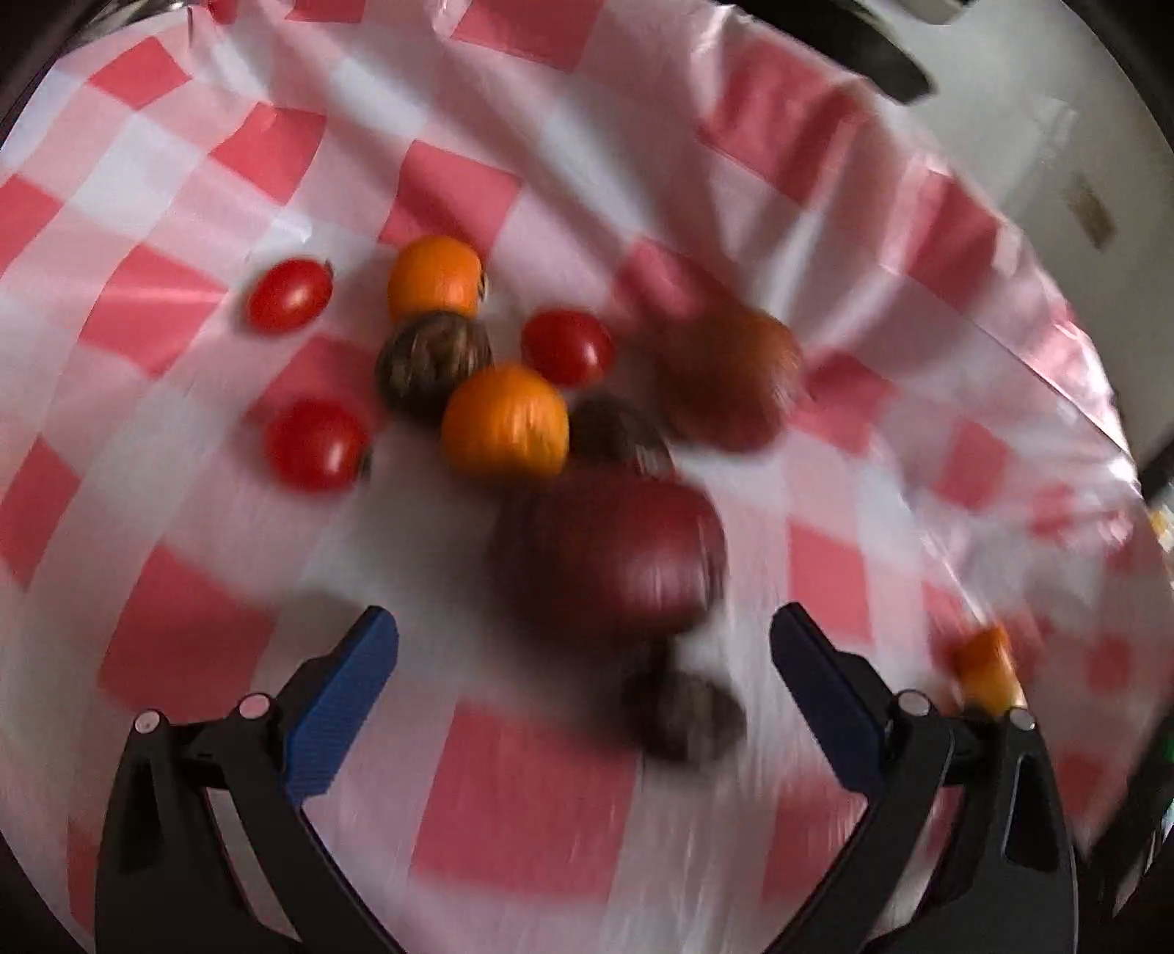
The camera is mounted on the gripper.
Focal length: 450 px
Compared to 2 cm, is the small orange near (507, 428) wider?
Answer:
Yes
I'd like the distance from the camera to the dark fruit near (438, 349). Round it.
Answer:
Approximately 14 cm
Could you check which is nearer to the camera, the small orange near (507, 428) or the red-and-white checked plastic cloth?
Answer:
The small orange
